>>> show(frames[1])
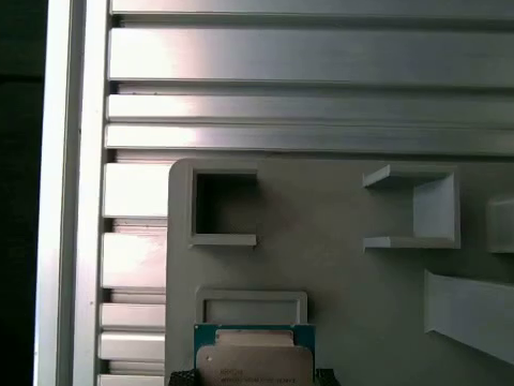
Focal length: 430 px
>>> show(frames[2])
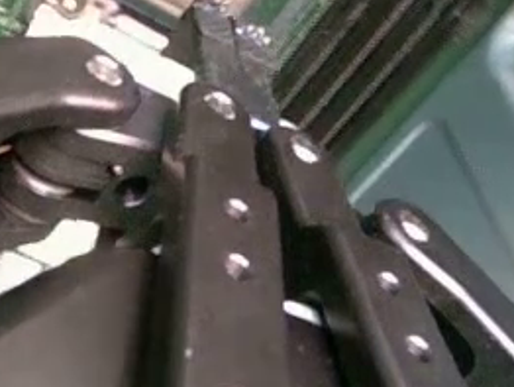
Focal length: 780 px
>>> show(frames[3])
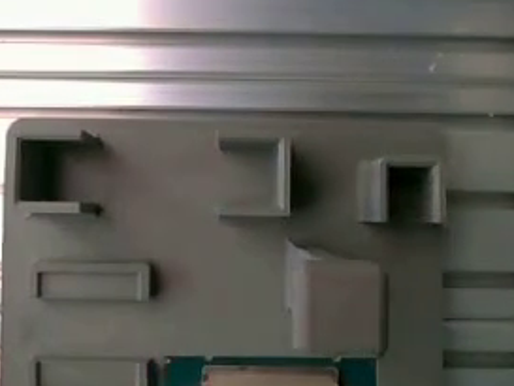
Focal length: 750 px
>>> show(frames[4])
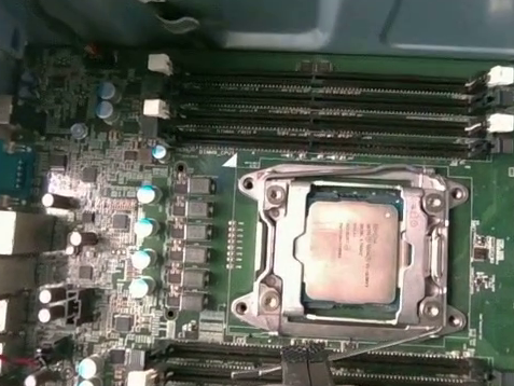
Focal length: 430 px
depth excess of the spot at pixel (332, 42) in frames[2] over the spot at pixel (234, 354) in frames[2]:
17.0 cm
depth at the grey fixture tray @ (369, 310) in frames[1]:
23.2 cm
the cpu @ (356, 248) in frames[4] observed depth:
18.2 cm
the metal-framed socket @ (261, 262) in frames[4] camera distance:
18.8 cm
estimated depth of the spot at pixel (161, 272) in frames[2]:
8.3 cm
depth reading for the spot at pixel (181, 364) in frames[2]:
6.7 cm
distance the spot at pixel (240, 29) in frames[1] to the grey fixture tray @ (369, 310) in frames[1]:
17.5 cm
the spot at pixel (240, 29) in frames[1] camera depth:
25.3 cm
